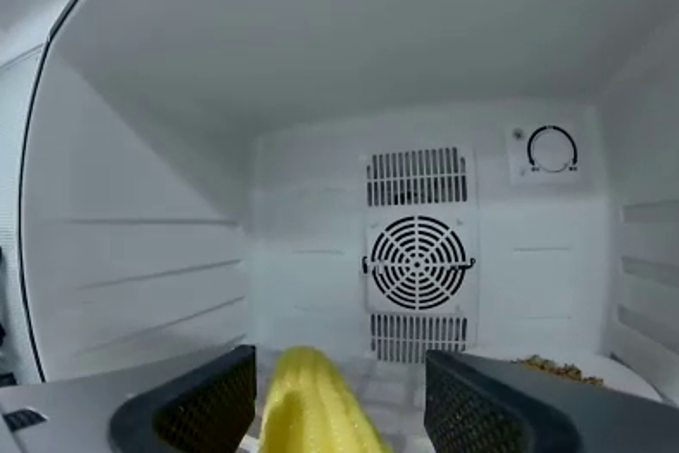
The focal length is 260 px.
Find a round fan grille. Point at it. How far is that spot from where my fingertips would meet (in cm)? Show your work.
Where the fingertips would meet: at (316, 347), depth ≈ 10.7 cm
Round fan grille: at (417, 260), depth ≈ 21.1 cm
Ahead = object depth − fingertip depth = 21.1 − 10.7 = 10.4 cm
Right of the fingertips ≈ 7.8 cm
Down from the fingertips ≈ -2.3 cm
Total distance = √(ahead² + right² + down²) = √(10.4² + 7.8² + (-2.3)²) = 13.2 cm
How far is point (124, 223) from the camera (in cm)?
15.1
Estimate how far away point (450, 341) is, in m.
0.21
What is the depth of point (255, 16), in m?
0.11
